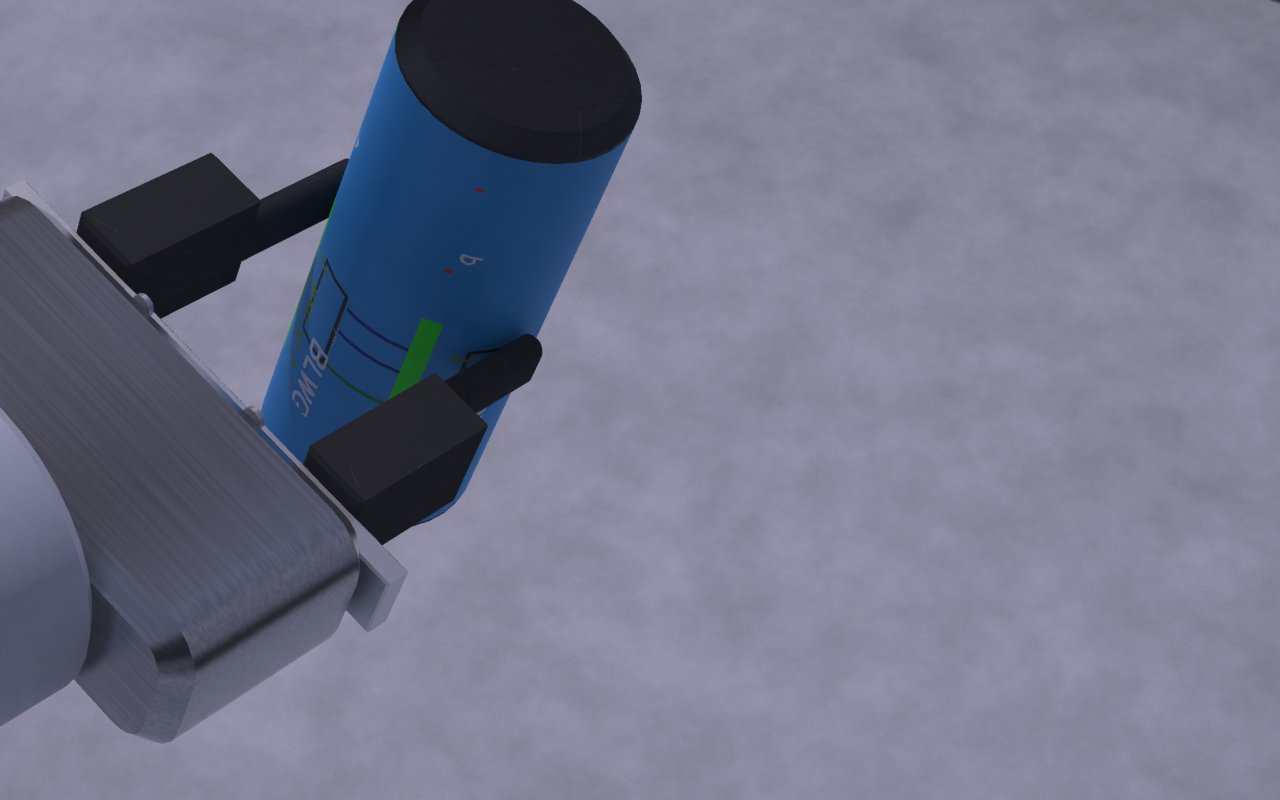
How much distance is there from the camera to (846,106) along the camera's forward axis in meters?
1.734

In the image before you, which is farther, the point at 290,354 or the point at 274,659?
the point at 290,354

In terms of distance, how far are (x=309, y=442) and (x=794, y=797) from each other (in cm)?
83.2

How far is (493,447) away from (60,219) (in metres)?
1.008

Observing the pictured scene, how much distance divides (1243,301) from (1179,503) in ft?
0.585

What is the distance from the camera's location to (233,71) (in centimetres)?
175.2

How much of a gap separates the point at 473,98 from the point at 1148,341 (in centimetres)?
114.6

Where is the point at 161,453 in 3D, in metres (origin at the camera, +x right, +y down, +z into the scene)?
(-0.091, 0.010, 0.482)

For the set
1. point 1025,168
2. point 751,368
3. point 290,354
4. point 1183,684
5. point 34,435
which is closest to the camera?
point 34,435

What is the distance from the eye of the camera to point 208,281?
1.804 feet

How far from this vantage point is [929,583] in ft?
4.807

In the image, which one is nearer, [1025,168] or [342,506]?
[342,506]

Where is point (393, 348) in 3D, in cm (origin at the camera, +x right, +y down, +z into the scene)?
(-5.3, -1.1, 54.7)

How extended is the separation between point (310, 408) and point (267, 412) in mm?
24

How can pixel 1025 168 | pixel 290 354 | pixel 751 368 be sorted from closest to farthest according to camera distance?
pixel 290 354 < pixel 751 368 < pixel 1025 168

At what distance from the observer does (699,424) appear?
1.544m

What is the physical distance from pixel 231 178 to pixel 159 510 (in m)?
0.098

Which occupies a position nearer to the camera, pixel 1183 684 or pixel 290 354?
pixel 290 354

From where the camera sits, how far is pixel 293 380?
1.888 feet

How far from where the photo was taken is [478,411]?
1.796 feet

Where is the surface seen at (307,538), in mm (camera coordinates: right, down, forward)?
(-63, 26, 481)

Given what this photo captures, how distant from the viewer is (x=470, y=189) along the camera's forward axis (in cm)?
51.0

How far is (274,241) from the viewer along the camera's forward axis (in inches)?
21.95
